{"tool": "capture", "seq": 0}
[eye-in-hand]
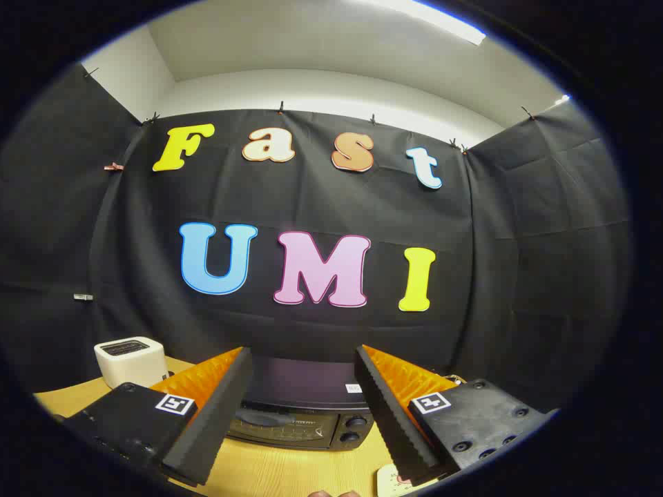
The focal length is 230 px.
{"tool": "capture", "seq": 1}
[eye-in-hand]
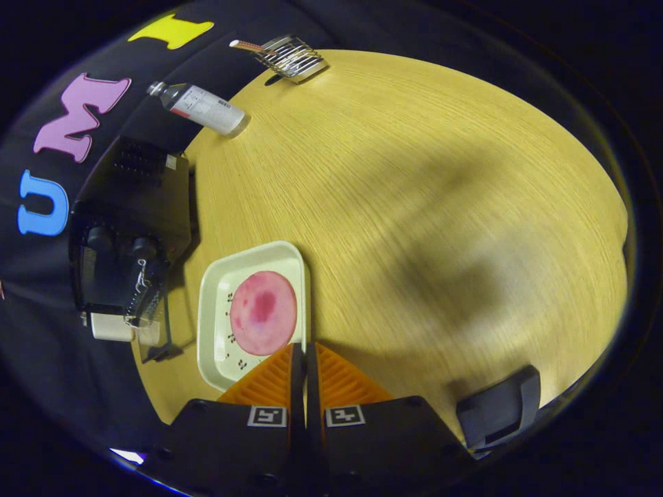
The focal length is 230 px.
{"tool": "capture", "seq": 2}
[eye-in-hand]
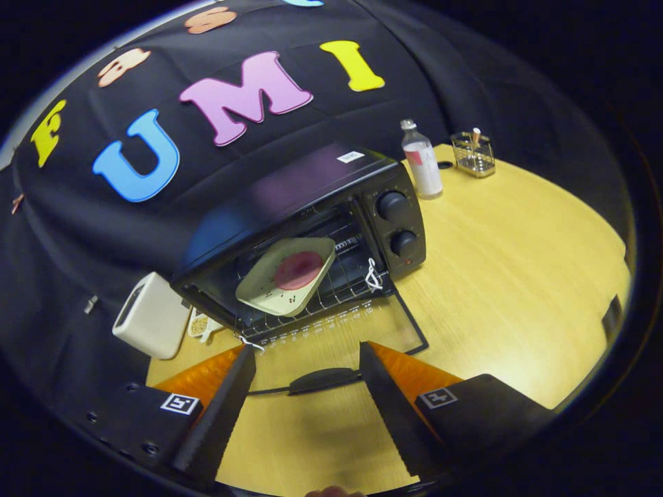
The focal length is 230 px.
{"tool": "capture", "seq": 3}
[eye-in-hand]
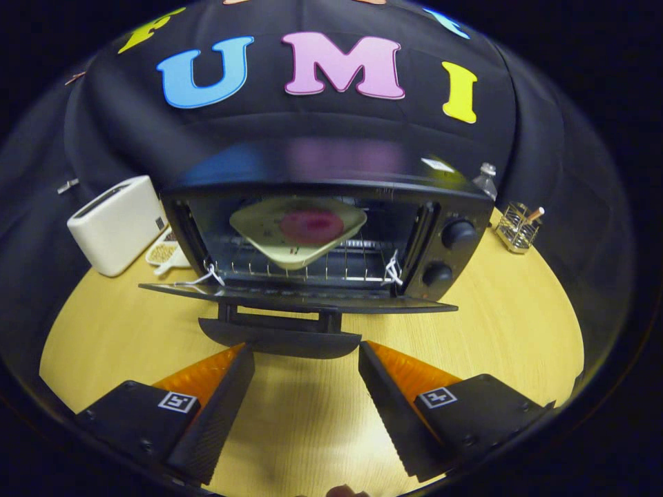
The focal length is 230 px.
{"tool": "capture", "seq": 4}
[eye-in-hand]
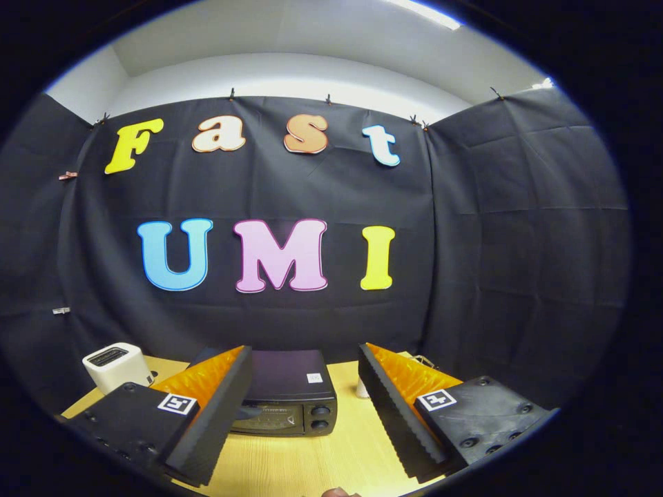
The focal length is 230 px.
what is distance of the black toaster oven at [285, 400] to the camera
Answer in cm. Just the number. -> 32.6
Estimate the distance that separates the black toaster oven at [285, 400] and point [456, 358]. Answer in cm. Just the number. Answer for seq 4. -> 99.4
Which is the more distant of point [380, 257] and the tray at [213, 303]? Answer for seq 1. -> tray at [213, 303]
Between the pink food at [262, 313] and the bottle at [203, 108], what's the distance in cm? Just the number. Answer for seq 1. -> 34.7
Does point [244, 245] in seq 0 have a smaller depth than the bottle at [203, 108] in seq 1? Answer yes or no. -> No.
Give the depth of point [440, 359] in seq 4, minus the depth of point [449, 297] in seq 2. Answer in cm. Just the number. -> 69.0
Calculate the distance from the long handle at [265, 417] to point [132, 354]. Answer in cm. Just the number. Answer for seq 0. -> 38.9
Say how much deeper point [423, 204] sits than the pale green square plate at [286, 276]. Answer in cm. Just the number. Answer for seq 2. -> 15.6
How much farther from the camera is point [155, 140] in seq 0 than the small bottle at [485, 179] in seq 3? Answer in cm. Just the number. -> 47.4
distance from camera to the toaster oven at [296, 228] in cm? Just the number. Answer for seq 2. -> 23.4
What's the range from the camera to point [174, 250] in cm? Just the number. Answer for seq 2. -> 67.9
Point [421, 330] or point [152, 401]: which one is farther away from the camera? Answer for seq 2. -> point [421, 330]
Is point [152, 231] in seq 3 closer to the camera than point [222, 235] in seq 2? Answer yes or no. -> No.
